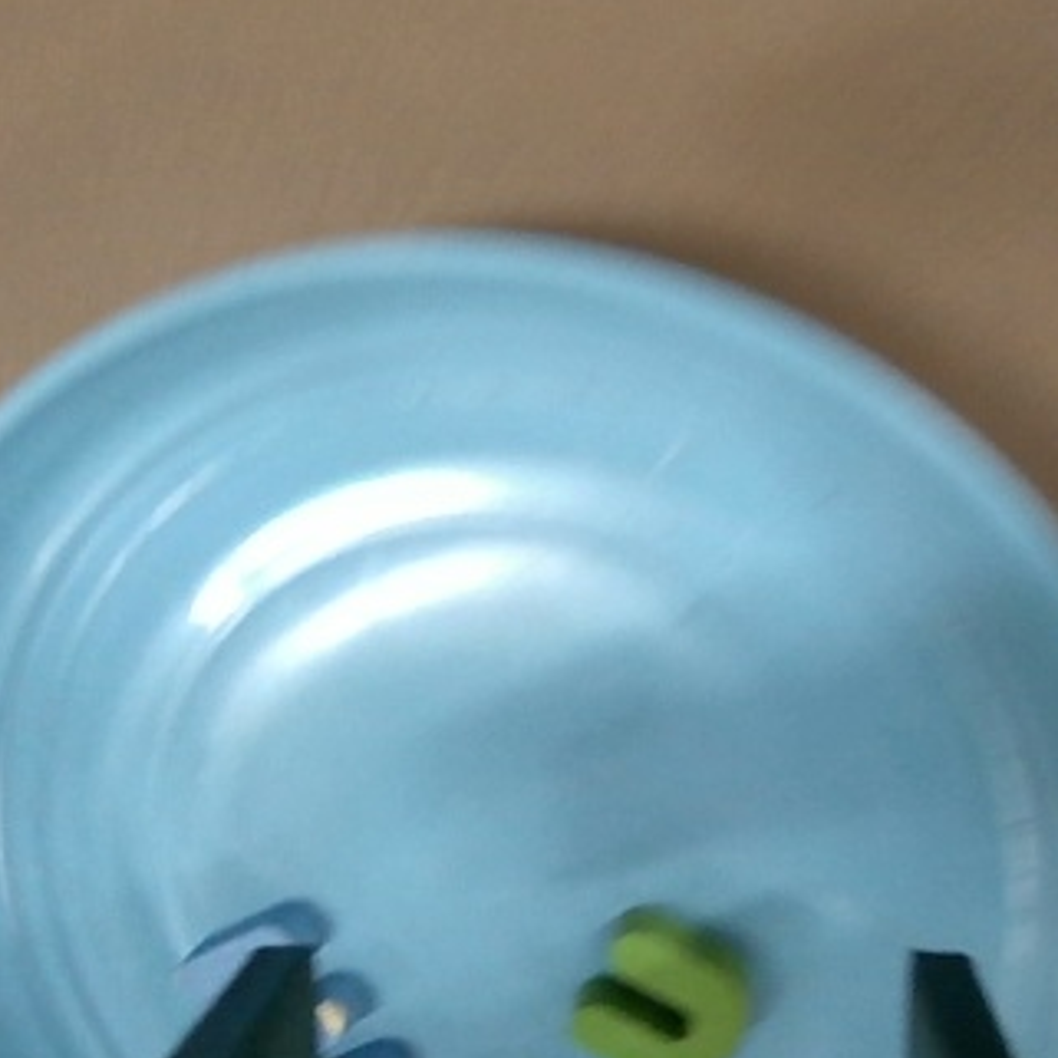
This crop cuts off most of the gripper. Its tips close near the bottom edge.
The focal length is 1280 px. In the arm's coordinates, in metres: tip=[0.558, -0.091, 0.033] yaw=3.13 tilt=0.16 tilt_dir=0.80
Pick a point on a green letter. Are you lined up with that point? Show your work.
Green letter: at (667, 1000)
Going straight down, the gripper lands at: (641, 937)
Offset right in the picture: about 0.003 m
Offset up in the picture: about -0.012 m
Picture right, in the arm's axes = (cos(yaw), sin(yaw)) = (cos(3.13), sin(3.13)) = (-1.000, 0.012)
Picture up, in the arm's axes = (-sin(yaw), cos(yaw)) = (-0.012, -1.000)
Move = offset right * picture right + offset up * picture up = 0.003 * (-1.000, 0.012) + (-0.012) * (-0.012, -1.000) = (-0.003, 0.012) m
Goal = tip + move = (0.558, -0.091) + (-0.003, 0.012) = (0.555, -0.079) m
Distance to move = sqrt((-0.003)^2 + 0.012^2) = 0.012 m
Lined up (within 0.02 m)? 0.012 < 0.02, so yes
